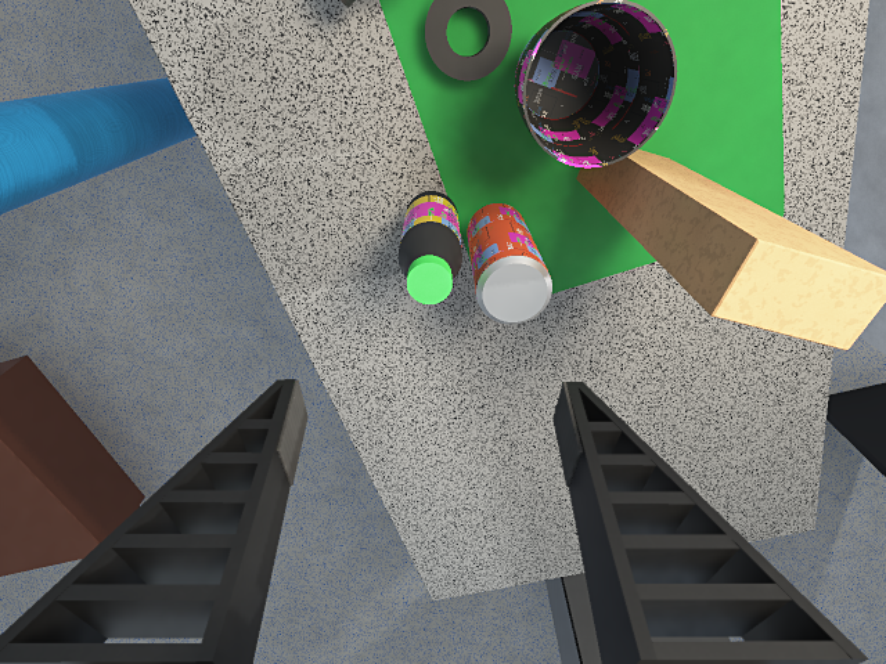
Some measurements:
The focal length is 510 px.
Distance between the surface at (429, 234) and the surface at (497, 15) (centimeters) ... 17
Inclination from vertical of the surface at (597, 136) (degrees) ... 6
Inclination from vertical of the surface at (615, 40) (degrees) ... 8
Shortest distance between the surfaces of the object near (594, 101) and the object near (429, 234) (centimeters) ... 8
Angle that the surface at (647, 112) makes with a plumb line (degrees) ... 2
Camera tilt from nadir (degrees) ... 30
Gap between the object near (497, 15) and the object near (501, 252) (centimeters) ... 10
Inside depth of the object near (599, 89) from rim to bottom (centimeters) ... 12
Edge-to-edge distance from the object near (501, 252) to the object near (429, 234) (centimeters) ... 1
